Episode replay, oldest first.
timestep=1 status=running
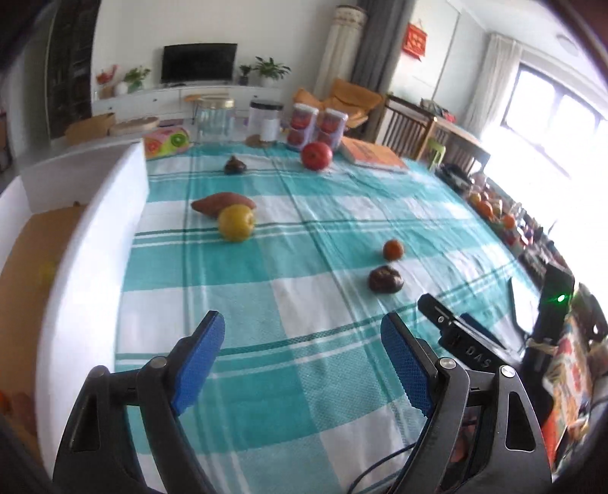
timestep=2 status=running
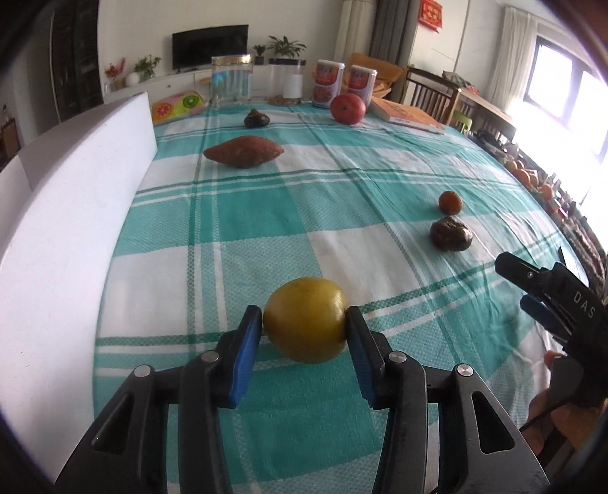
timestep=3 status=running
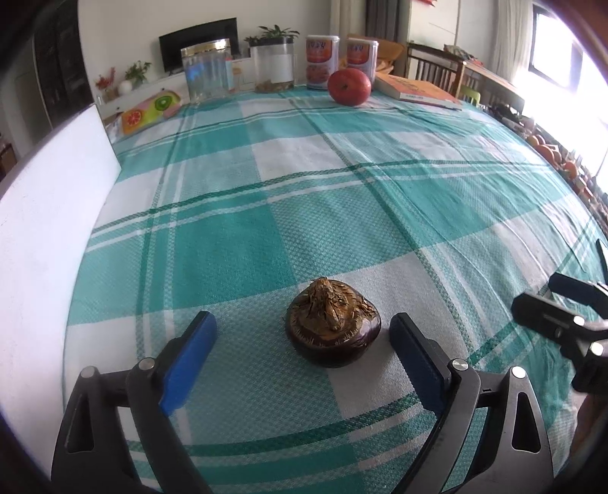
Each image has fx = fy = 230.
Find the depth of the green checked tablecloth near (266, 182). 7.2 inches
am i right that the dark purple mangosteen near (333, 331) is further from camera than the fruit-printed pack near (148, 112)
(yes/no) no
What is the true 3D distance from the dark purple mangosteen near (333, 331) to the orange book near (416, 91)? 20.2 inches
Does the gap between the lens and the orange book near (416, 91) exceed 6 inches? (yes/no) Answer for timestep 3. yes
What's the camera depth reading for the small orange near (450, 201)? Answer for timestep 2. 9.4 inches
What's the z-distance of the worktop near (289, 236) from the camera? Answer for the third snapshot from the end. 12.8 inches
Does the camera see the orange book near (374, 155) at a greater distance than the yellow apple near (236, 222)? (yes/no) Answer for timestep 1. yes
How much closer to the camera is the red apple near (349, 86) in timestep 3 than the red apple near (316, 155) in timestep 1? 7.2 inches
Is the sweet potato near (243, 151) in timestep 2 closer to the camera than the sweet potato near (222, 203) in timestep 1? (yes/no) yes
